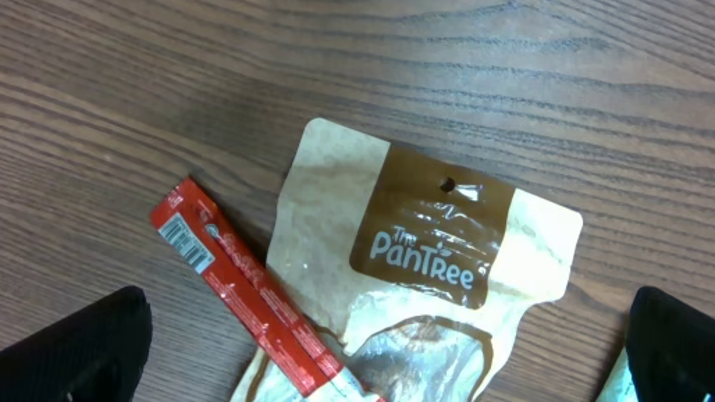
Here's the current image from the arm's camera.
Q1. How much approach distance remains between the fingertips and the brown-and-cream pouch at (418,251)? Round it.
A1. 11 cm.

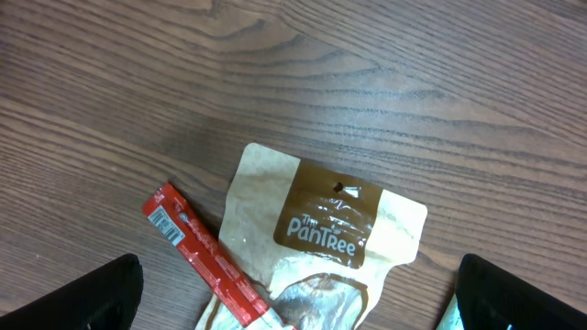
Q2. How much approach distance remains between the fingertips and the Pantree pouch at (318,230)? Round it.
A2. 11 cm.

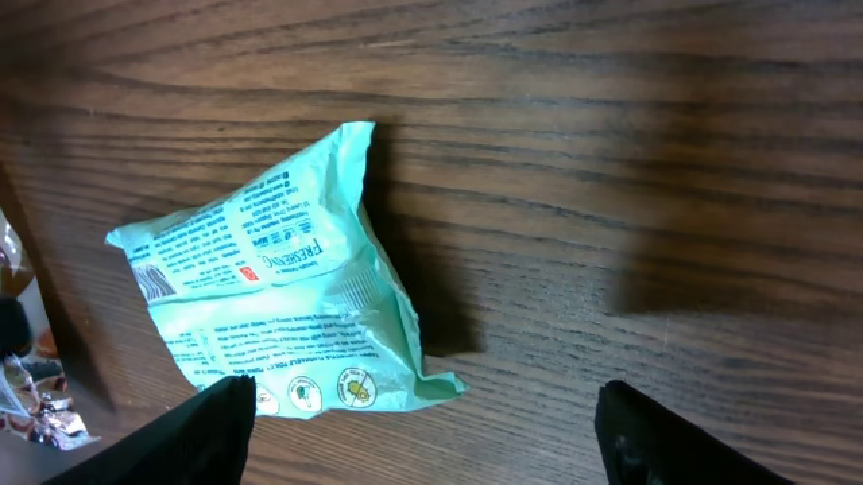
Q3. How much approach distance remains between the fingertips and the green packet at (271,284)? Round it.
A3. 3 cm.

